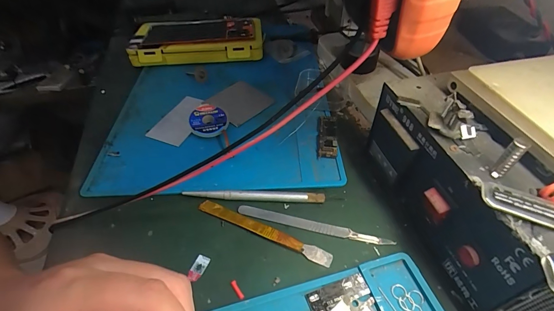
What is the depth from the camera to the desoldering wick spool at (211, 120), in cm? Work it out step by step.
Opposite edges: (188, 120), (228, 120)
True size parallel to the image plane ≈ 4.4 cm
Size in the image = 228 - 188 = 40 px
Focal length ≈ 300 px
Depth = focal length × true size / size in the image = 300 × 4.4 / 40 = 33.0 cm
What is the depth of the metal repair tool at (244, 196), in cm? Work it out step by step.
Opposite edges: (181, 194), (325, 197)
True size parallel to the image plane ≈ 13.0 cm
Size in the image = √((325 - 181)² + (197 - 194)²) = 144 px
Depth = focal length × true size / size in the image = 300 × 13.0 / 144 = 27.1 cm
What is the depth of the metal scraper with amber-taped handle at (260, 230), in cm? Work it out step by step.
Opposite edges: (202, 202), (332, 262)
True size parallel to the image plane ≈ 11.8 cm
Size in the image = √((332 - 202)² + (262 - 202)²) = 143 px
Depth = focal length × true size / size in the image = 300 × 11.8 / 143 = 24.8 cm
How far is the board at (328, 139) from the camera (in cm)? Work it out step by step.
Opposite edges: (327, 116), (327, 158)
True size parallel to the image plane ≈ 4.5 cm
Size in the image = 158 - 116 = 42 px
Depth = focal length × true size / size in the image = 300 × 4.5 / 42 = 32.1 cm
